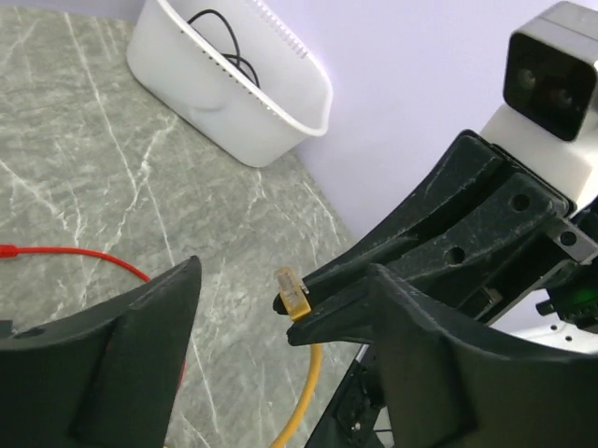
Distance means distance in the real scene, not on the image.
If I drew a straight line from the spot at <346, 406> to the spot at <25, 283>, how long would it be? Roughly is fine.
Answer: It comes to 44 cm.
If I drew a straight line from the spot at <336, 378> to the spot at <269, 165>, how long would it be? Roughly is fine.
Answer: It comes to 40 cm.
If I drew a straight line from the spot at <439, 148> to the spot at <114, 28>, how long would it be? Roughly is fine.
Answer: It comes to 61 cm.
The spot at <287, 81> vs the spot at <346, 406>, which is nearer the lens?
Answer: Should be the spot at <346, 406>.
